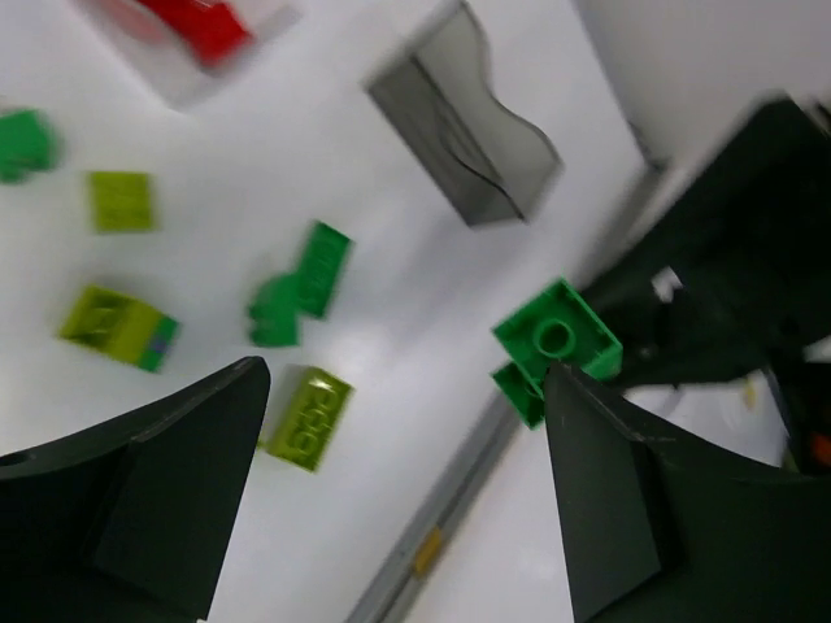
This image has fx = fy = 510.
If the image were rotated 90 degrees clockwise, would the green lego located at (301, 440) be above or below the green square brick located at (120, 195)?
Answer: Below
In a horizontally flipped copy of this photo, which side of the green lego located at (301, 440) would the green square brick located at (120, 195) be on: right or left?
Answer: Right
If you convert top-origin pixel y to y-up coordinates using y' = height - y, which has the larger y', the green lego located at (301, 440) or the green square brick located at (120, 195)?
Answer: The green square brick
